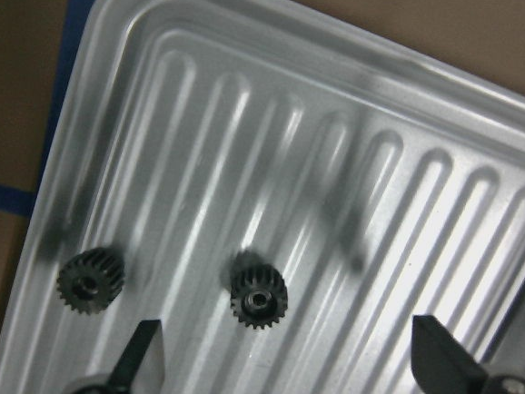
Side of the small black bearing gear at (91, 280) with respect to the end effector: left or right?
Left.
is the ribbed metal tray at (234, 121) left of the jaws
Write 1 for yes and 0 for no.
1
